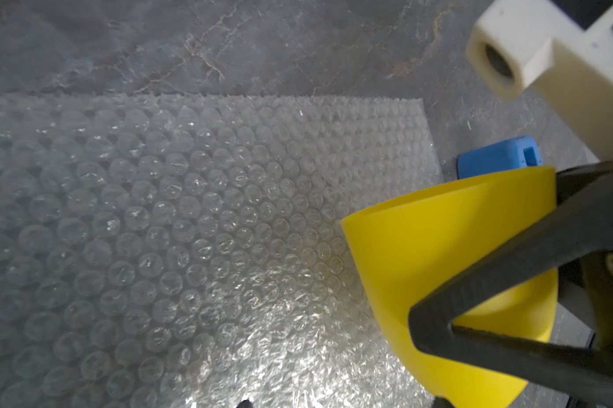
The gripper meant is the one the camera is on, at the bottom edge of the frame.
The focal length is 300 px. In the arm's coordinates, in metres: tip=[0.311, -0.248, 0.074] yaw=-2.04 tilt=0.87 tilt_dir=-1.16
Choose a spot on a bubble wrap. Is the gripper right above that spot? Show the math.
Bubble wrap: pixel (141, 284)
Spot straight below the gripper: (264, 367)
Error right in the image ≈ -0.054 m
Error up in the image ≈ 0.038 m
Image right, in the arm's axes = (cos(yaw), sin(yaw)) = (cos(-2.04), sin(-2.04)) = (-0.452, -0.892)
Image up, in the arm's axes = (-sin(yaw), cos(yaw)) = (0.892, -0.452)
Move = error right × image right + error up × image up = -0.054 × (-0.452, -0.892) + 0.038 × (0.892, -0.452) = (0.058, 0.031) m
Target = tip + move = (0.311, -0.248) + (0.058, 0.031) = (0.369, -0.217) m
Distance to move = √(0.058² + 0.031²) = 0.066 m
Lined up (within 0.02 m)? 0.066 ≥ 0.02, so no
